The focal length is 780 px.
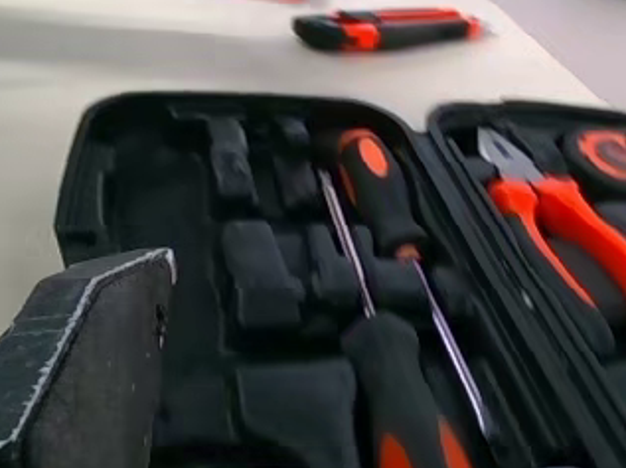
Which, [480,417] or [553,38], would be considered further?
[553,38]

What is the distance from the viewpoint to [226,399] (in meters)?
0.224

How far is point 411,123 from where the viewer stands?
0.420 m

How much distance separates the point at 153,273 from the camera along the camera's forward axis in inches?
3.87

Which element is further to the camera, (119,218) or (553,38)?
(553,38)

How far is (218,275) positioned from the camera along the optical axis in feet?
0.897

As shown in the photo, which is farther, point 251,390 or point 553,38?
point 553,38

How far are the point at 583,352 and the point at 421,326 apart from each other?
0.174 ft

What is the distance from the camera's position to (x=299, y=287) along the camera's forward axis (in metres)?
0.259

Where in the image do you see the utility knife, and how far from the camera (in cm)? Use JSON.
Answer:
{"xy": [390, 28], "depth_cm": 50.2}

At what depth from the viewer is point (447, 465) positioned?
20.0 centimetres

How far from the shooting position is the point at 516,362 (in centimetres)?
24.3

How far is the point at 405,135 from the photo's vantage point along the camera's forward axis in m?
0.345

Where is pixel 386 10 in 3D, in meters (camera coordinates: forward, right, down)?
(0.525, 0.050, -0.150)

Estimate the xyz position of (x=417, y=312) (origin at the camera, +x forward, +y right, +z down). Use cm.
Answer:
(26.2, 3.6, 2.6)

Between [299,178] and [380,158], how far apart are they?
0.035 metres

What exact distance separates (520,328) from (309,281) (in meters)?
0.071
